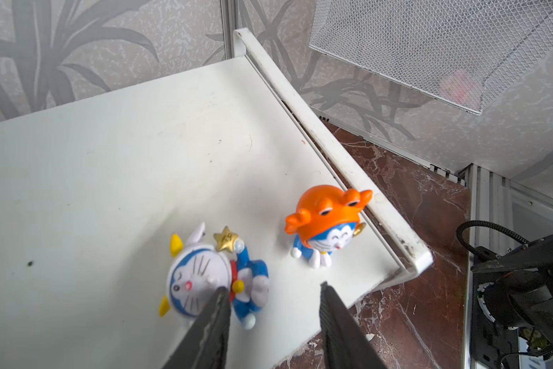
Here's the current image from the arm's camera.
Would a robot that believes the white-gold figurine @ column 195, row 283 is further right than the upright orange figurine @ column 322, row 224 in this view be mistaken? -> yes
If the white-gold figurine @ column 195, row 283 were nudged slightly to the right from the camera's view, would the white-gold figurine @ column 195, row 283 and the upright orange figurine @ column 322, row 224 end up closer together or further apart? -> closer together
